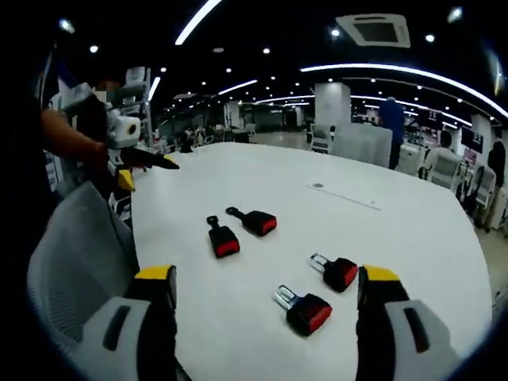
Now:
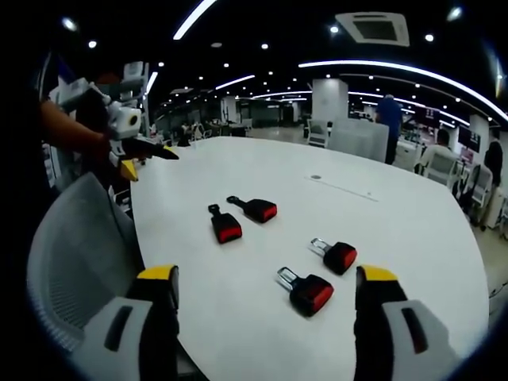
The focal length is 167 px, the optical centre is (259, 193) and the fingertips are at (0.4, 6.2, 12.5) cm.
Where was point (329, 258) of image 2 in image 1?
[328, 275]
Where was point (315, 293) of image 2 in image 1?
[312, 314]
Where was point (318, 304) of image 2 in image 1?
[315, 325]
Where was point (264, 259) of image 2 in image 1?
[262, 275]
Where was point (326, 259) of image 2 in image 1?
[326, 276]
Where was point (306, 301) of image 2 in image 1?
[303, 322]
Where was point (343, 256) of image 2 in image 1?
[343, 274]
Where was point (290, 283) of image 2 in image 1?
[287, 302]
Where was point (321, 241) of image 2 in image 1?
[322, 256]
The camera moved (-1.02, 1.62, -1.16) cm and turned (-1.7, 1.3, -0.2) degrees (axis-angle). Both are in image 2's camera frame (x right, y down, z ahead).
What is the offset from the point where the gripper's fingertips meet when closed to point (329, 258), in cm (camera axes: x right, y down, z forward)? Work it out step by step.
Match in image 1: (328, 275)
Lens distortion: too large to triangulate
Depth by eye ≈ 23.6 cm
Right of the camera ≈ 11.1 cm
Down from the camera ≈ 10.3 cm
Offset = (right, down, depth) - fingertips = (11.1, 10.3, 23.6) - (0.4, 6.2, 12.5) = (10.7, 4.1, 11.1) cm
Would closing now pinch that exact spot? no
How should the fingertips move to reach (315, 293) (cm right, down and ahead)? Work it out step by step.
Match in image 1: (312, 314)
Lens distortion: too large to triangulate
Depth by eye ≈ 17.5 cm
Right of the camera ≈ 7.0 cm
Down from the camera ≈ 12.6 cm
Offset = (right, down, depth) - fingertips = (7.0, 12.6, 17.5) - (0.4, 6.2, 12.5) = (6.6, 6.4, 5.0) cm
Would closing now pinch that exact spot? no
